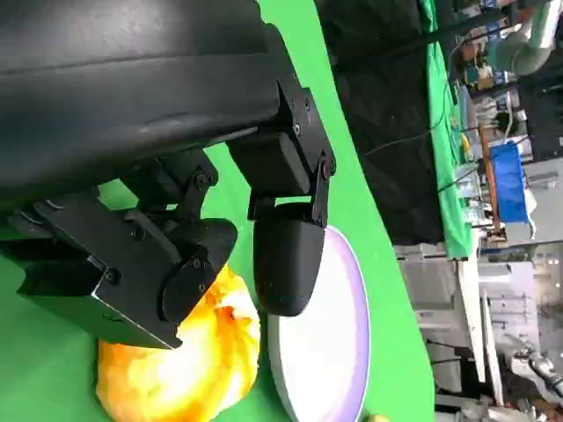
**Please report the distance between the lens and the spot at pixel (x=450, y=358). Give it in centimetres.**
Close to 354.0 centimetres.

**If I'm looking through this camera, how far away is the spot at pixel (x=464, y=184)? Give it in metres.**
Estimated at 1.000 metres.

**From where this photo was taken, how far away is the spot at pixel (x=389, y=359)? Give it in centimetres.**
About 52.9 centimetres.

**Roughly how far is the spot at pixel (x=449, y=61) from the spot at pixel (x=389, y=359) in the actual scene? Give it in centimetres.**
~89.9 centimetres

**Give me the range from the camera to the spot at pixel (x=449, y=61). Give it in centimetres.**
I'd say 102.0 centimetres.

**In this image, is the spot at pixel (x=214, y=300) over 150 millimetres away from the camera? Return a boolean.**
true

